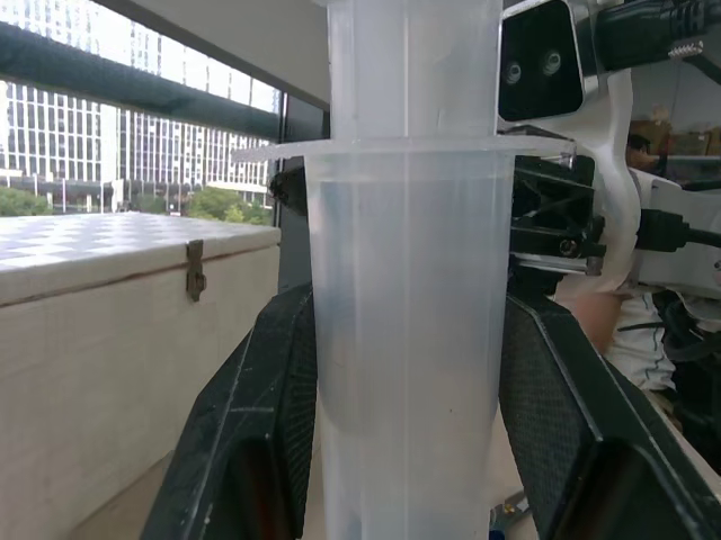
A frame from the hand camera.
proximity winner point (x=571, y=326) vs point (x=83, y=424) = point (x=571, y=326)
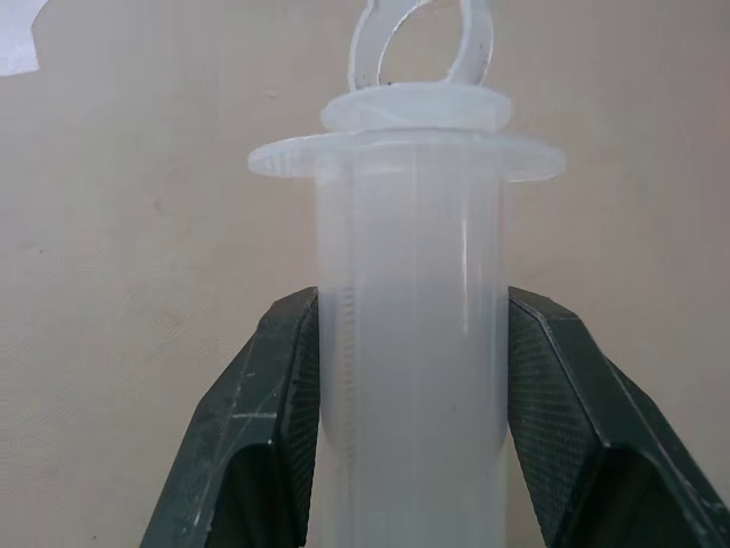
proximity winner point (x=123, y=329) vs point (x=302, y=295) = point (x=302, y=295)
